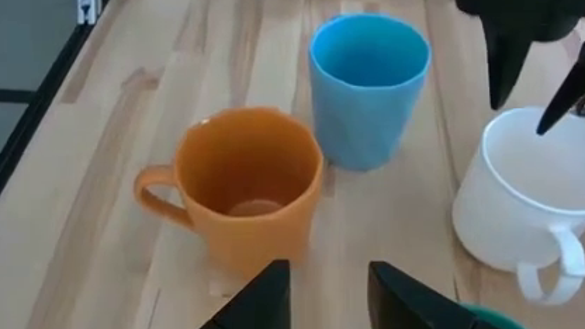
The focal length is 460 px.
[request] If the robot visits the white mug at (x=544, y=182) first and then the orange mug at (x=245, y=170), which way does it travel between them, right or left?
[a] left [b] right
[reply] a
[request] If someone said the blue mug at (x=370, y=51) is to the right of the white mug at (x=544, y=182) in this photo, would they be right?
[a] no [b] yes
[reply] a
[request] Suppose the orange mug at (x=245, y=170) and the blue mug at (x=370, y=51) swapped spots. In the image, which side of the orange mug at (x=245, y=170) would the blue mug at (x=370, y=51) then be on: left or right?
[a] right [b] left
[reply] b
